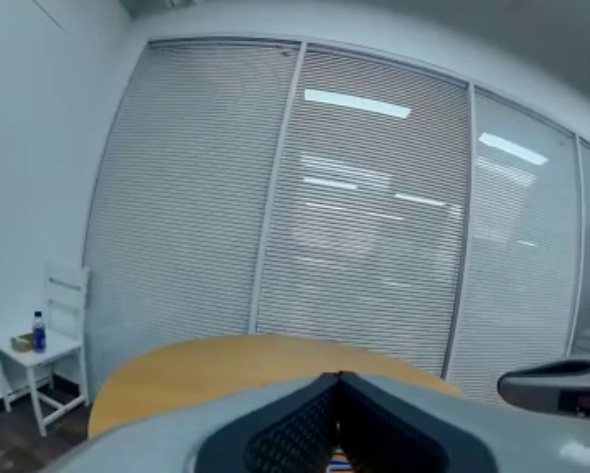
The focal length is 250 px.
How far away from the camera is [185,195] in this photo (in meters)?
1.356

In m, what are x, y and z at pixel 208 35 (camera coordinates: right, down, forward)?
(-0.627, -1.335, 1.427)

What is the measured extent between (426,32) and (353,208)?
1.469m

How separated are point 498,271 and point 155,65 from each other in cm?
262.1

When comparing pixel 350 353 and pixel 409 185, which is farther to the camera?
pixel 409 185

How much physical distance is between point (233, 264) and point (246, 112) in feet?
2.805

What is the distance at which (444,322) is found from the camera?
1192 mm

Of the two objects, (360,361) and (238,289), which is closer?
(360,361)

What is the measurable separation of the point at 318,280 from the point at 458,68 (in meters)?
1.727

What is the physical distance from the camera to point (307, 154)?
1.320 metres

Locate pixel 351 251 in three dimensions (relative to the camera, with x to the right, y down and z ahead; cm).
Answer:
(29.3, 7.6, 126.1)

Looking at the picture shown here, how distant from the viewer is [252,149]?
1.352 meters

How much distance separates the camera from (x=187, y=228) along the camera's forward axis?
1337mm

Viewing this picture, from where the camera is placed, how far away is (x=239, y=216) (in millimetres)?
1320

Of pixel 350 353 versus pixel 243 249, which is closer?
pixel 350 353

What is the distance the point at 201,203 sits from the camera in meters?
1.343

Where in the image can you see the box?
(338, 470)

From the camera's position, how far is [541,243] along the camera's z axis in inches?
46.40
